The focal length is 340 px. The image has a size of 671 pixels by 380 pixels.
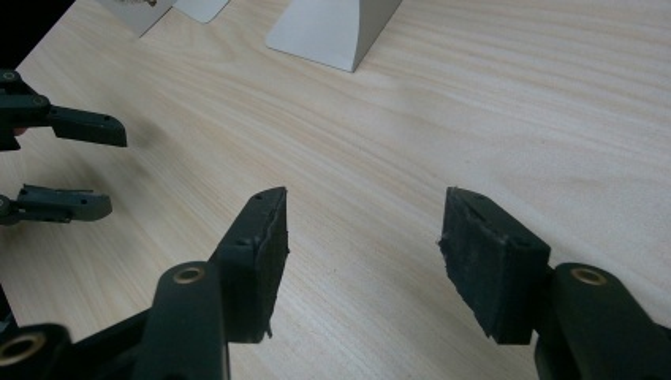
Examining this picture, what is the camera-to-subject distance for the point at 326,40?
0.225 meters

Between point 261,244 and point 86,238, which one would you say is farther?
point 86,238

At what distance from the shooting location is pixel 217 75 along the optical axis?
25.5 centimetres

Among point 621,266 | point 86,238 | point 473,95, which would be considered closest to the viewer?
point 621,266

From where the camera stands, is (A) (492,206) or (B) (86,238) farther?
(B) (86,238)

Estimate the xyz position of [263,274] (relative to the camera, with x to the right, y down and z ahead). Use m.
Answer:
(-0.016, 0.019, 0.076)

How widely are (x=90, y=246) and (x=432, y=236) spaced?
0.753 feet

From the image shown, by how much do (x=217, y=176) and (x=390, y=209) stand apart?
114 millimetres

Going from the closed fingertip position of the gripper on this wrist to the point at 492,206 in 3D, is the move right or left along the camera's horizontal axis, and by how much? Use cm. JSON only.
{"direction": "right", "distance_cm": 3.0}

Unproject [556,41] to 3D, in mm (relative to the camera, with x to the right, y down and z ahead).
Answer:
(111, -74, 170)

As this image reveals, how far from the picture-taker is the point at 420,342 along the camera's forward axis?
14.5 centimetres

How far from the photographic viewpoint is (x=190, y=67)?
27.0 centimetres

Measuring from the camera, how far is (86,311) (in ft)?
0.715

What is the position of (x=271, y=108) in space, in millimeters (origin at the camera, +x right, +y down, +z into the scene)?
(-41, -54, 223)

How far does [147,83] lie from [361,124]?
0.199 m

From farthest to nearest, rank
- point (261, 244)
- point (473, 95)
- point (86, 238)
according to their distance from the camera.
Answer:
point (86, 238)
point (473, 95)
point (261, 244)

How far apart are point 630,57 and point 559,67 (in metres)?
0.027

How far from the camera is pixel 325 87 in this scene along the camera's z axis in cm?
21.3

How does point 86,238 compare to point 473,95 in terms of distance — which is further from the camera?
point 86,238

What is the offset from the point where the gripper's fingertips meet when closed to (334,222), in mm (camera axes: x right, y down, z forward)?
(-9, 8, 66)

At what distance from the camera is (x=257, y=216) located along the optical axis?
85mm

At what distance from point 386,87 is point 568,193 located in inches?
4.16

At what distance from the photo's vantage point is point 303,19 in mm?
241

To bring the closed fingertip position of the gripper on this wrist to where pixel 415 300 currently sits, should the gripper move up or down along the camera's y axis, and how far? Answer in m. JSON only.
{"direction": "down", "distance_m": 0.040}

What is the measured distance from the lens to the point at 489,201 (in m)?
0.087

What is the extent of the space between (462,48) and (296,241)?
5.47 inches

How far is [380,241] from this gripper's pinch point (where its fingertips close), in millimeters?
58
